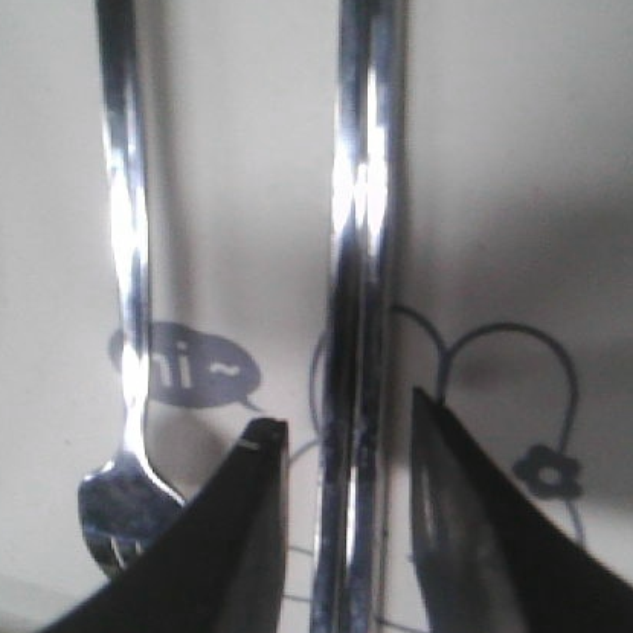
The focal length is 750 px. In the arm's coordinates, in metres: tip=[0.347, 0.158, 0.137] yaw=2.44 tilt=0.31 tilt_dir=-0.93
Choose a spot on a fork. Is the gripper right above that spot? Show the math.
Fork: at (127, 504)
Spot straight below the gripper: (391, 408)
Gap right in the picture ~ -0.049 m
Gap up in the picture ~ -0.019 m
Picture right, in the arm's axes = (cos(yaw), sin(yaw)) = (cos(2.44), sin(2.44)) = (-0.764, 0.645)
Picture up, in the arm's axes = (-sin(yaw), cos(yaw)) = (-0.645, -0.764)
Move = gap right * picture right + gap up * picture up = -0.049 * (-0.764, 0.645) + (-0.019) * (-0.645, -0.764) = (0.050, -0.017) m
Target = tip + move = (0.347, 0.158) + (0.050, -0.017) = (0.397, 0.141) m
Distance to move = sqrt(0.050**2 + (-0.017)**2) = 0.053 m
Lined up (within 0.02 m)? 0.053 >= 0.02, so no
